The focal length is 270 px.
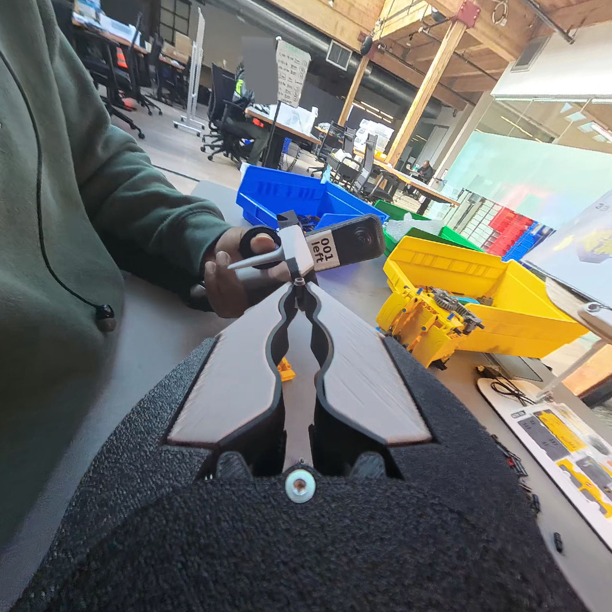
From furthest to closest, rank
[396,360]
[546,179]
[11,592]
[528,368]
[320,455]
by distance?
1. [546,179]
2. [528,368]
3. [320,455]
4. [11,592]
5. [396,360]

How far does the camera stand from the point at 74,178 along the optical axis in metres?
0.24

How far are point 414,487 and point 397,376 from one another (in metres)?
0.03

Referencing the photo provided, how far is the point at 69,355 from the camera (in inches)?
7.08

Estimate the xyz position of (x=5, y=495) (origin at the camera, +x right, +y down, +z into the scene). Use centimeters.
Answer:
(-15.4, 9.8, 13.5)

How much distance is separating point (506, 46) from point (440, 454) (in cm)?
689.6

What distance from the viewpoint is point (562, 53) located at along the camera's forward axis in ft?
12.84

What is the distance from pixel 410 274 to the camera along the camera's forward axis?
0.58m

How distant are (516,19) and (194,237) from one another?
6733 millimetres

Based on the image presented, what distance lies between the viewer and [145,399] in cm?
7.3

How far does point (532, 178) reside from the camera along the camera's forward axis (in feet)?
13.86

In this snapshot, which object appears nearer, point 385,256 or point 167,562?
point 167,562

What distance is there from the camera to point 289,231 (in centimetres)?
18.9

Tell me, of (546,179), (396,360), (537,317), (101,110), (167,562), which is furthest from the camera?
(546,179)

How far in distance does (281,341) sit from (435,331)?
0.848ft

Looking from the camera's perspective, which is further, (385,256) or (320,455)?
(385,256)

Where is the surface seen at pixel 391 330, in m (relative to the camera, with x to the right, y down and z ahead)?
(0.114, 0.033, 0.360)

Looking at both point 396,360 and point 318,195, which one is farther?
point 318,195

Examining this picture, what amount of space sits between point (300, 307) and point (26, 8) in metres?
0.29

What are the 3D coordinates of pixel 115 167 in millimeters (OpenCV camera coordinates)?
(-216, -155, 306)

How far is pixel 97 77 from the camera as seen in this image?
2.84 meters

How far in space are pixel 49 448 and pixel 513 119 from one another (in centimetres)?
680.0

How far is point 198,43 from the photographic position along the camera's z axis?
158.70 inches
